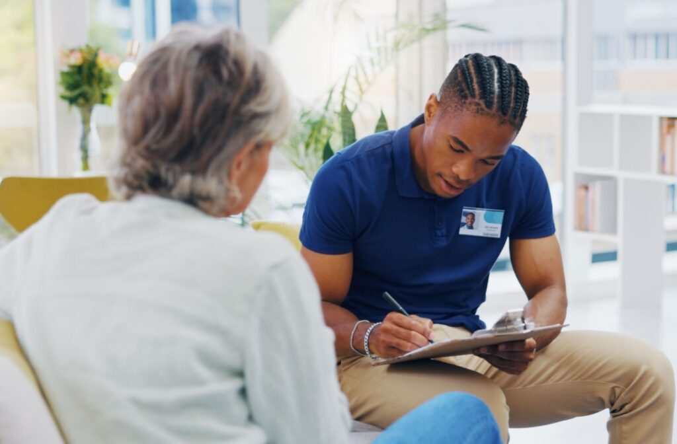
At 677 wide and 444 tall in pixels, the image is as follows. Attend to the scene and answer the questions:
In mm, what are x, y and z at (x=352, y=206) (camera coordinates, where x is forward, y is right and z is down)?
(1947, 31, -35)

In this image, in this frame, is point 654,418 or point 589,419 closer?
point 654,418

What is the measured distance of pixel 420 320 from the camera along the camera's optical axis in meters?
1.76

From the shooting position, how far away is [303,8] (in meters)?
4.43

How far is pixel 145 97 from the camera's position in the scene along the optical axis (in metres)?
1.04

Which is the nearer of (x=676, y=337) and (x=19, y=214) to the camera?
(x=19, y=214)

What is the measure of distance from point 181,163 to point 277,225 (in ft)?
3.88

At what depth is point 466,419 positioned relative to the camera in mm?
1288

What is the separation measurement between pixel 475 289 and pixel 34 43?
300 cm

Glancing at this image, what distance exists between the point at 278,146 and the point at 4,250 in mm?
385

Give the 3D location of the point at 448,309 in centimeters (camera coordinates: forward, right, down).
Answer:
(205, 26, 21)

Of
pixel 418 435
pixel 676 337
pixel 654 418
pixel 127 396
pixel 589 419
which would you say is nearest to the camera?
pixel 127 396

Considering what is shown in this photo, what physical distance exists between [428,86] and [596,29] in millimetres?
1233

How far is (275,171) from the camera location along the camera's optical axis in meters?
4.65

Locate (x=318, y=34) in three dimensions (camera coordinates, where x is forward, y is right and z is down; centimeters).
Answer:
(443, -10, -97)

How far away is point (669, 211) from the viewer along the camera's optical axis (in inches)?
217

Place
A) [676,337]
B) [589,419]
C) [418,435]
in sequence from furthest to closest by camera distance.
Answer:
[676,337]
[589,419]
[418,435]

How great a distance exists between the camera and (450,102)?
6.31ft

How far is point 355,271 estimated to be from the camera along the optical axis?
2.03 meters

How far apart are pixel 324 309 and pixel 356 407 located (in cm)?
24

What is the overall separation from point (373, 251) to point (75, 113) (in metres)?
2.68

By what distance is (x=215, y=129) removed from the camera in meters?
1.03

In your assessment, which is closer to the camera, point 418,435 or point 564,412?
point 418,435
